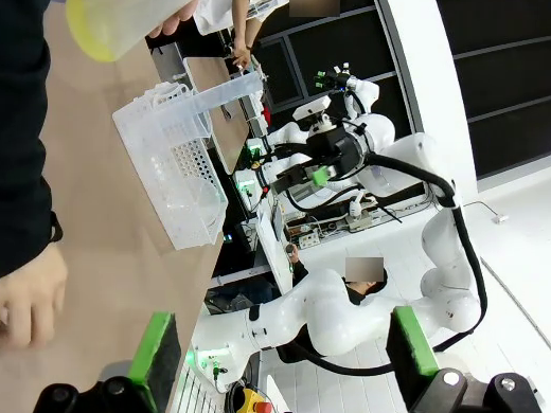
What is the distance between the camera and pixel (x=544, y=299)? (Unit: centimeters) 274.4 centimeters
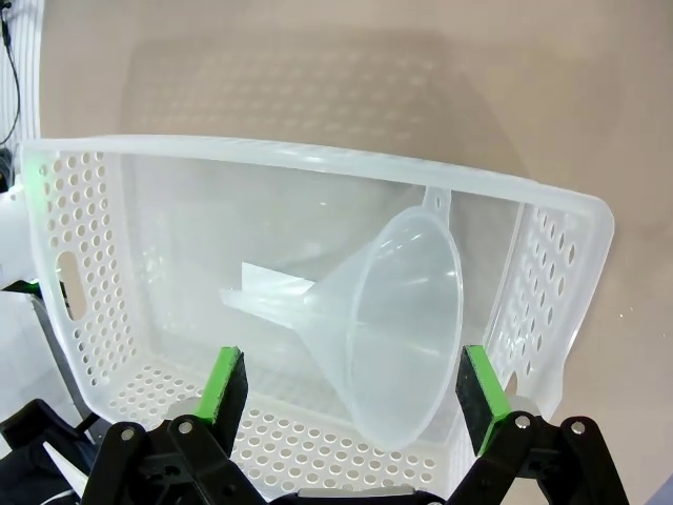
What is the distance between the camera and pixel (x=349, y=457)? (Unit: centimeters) 24.1 centimeters
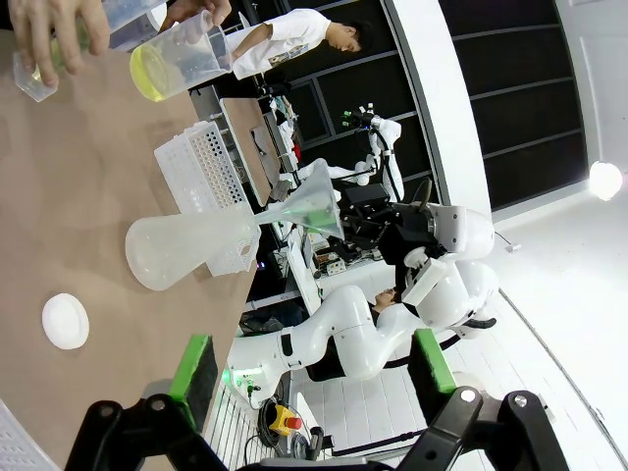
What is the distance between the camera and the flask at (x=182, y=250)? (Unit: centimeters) 42.7 centimeters
